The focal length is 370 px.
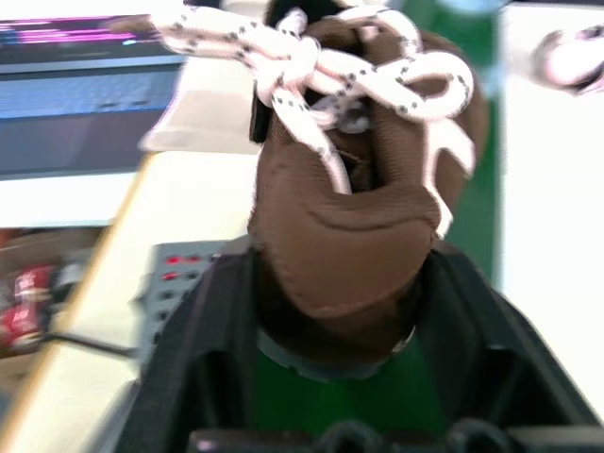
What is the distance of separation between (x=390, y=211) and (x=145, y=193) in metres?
0.234

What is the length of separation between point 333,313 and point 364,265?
12 mm

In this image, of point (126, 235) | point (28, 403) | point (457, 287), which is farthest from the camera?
point (126, 235)

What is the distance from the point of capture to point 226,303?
0.066 metres

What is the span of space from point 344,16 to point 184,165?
208mm

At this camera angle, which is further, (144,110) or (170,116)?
(144,110)

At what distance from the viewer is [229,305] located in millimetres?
65

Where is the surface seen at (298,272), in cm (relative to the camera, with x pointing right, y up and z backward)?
(0.0, -0.9, -7.4)

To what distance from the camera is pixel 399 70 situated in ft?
0.275

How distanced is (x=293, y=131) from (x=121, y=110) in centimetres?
45.9

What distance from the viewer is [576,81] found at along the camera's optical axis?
34.5 centimetres

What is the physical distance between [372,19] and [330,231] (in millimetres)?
68

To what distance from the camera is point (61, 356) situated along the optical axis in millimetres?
183

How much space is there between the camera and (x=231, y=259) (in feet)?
0.250

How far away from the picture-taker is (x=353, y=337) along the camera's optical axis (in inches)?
3.24

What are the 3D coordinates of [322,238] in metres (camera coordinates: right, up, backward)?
(0.004, -0.002, -0.074)

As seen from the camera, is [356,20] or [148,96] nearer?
[356,20]

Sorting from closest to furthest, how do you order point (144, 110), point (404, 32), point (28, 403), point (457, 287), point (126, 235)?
point (457, 287)
point (404, 32)
point (28, 403)
point (126, 235)
point (144, 110)

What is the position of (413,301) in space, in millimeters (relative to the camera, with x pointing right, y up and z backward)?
(25, -17, -81)

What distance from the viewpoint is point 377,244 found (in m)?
0.075

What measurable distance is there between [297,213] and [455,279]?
1.33 inches

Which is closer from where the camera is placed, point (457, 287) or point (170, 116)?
point (457, 287)

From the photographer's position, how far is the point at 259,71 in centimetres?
8.6
